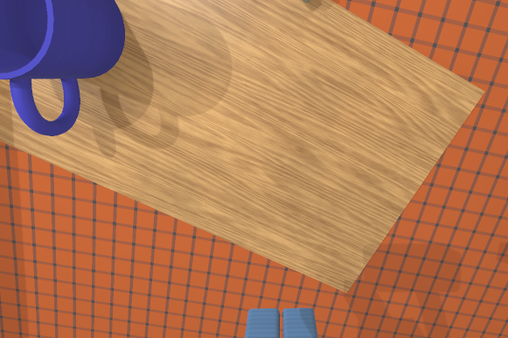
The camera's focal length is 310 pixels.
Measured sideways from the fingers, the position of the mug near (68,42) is 11.9 centimeters left.
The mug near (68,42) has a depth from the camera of 17.7 centimeters.
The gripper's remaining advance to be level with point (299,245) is 18.4 centimeters.
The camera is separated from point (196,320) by 31.8 centimeters.
